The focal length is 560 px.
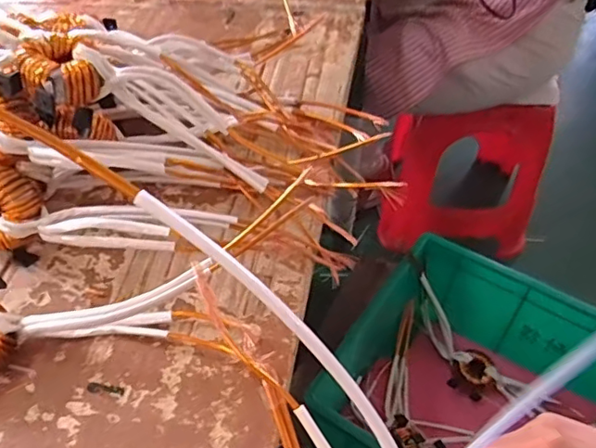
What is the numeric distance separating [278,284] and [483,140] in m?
1.251

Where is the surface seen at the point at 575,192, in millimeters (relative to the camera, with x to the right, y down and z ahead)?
(873, -89, 1855)

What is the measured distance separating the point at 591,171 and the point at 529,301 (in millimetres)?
1016

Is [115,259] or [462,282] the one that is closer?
[115,259]

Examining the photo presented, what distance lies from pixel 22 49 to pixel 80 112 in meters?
0.073

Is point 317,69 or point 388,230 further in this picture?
point 388,230

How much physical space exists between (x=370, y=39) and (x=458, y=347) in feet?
1.989

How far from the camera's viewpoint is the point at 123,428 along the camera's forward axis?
1.400 ft

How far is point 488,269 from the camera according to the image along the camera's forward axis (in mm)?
978

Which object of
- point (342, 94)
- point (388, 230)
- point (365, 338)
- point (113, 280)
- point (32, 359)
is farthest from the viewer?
point (388, 230)

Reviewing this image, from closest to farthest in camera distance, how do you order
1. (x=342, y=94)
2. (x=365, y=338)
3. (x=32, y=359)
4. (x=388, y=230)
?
(x=32, y=359) < (x=342, y=94) < (x=365, y=338) < (x=388, y=230)

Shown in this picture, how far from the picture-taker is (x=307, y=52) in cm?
77.9

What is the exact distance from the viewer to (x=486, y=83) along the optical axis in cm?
106.2

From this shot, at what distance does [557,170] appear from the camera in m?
1.872

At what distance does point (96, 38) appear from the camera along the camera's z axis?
552 millimetres

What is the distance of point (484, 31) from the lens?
3.409 feet

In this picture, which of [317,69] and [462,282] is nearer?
[317,69]

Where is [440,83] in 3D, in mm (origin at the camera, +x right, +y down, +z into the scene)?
(257, -249, 1077)

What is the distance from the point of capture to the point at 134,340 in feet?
1.576

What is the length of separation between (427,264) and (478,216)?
407mm

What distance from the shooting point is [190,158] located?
567mm

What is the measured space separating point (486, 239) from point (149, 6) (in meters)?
0.950

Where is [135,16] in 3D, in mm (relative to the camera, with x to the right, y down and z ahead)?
(-244, -305, 861)
